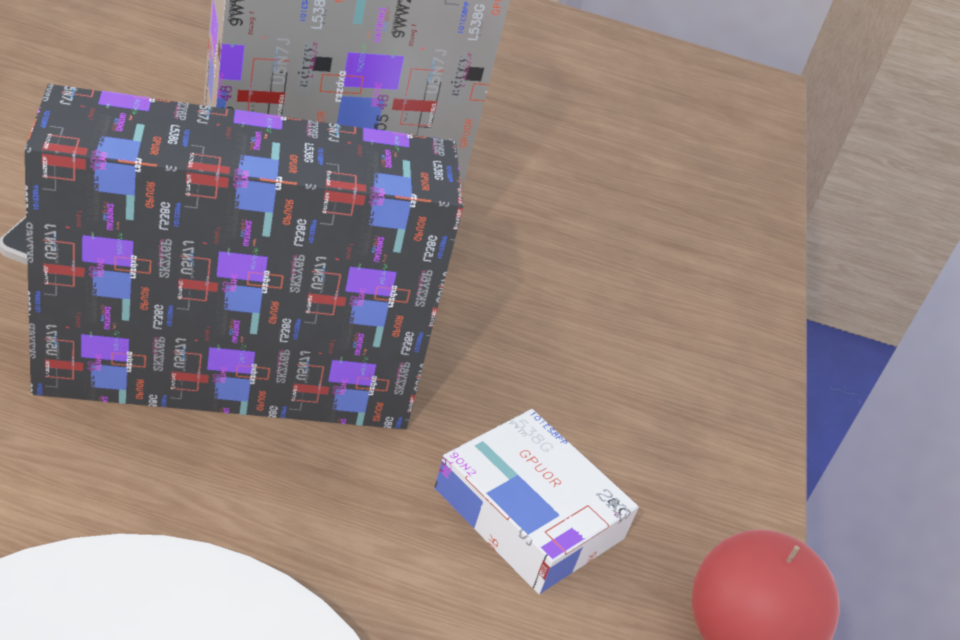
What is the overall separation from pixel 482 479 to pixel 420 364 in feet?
0.237

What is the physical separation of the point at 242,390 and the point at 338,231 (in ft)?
0.400

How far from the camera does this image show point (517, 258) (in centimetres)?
85.7

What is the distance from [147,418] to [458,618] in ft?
0.668

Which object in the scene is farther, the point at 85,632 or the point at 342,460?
the point at 342,460

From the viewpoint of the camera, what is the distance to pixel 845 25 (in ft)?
7.077

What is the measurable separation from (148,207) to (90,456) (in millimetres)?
143

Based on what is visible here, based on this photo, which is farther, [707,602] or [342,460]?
[342,460]

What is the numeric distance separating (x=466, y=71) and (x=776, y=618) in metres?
0.352

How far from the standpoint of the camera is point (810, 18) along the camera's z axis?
2675 mm

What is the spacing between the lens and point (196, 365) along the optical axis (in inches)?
26.10

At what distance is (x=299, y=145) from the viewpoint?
0.615 m

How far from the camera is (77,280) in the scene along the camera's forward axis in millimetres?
619

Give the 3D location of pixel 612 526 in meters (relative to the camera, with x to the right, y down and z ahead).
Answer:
(0.070, 0.110, 0.654)

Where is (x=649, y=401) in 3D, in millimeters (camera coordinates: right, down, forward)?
(106, 51, 774)

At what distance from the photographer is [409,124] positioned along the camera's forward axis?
0.739 meters

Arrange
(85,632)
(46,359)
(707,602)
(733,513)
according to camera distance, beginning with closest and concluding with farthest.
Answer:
1. (85,632)
2. (707,602)
3. (46,359)
4. (733,513)

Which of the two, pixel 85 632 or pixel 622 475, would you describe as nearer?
pixel 85 632

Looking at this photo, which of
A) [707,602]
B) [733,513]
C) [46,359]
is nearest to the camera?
[707,602]

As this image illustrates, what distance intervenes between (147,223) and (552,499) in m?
0.251

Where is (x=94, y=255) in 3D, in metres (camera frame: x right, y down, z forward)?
(-0.190, -0.032, 0.609)

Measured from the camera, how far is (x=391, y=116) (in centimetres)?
73.2

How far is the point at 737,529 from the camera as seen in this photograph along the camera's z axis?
0.706 metres
